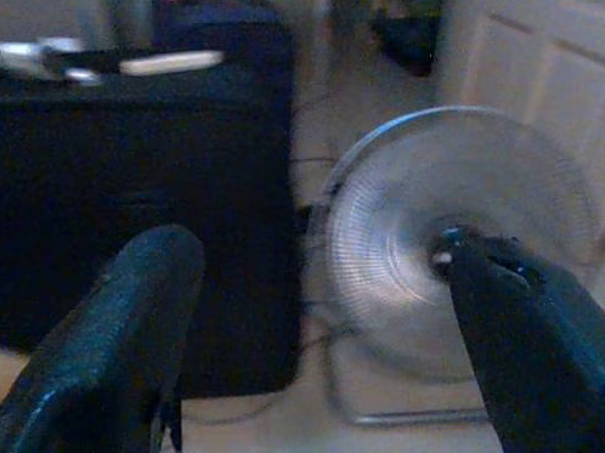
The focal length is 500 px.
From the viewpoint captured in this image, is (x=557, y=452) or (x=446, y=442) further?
(x=446, y=442)

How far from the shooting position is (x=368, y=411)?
87.4 centimetres

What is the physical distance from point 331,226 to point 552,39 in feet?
2.881

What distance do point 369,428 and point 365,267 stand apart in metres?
0.312

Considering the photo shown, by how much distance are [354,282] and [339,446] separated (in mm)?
288

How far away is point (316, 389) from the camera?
0.896 m

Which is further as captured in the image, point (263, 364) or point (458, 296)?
point (263, 364)

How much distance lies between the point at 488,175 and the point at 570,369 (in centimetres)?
67.8

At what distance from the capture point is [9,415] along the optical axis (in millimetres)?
60

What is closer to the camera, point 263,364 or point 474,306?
point 474,306

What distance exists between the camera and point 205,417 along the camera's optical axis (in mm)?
851

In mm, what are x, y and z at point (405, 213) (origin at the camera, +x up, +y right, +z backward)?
(19, 146, -711)

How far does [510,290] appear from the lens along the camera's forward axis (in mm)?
78

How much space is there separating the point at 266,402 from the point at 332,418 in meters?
0.117

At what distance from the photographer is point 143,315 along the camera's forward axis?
0.226 ft

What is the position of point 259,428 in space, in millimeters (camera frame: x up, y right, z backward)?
(-341, -73, -841)

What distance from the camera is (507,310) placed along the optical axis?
80 millimetres

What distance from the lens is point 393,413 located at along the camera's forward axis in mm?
875

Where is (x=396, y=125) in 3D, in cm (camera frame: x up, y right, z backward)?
(14.1, 13.1, -69.4)

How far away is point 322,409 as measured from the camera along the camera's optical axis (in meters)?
0.869

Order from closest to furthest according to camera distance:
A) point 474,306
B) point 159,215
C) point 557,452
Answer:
point 557,452 < point 474,306 < point 159,215

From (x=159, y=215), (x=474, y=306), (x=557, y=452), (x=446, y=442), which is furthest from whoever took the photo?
(x=446, y=442)
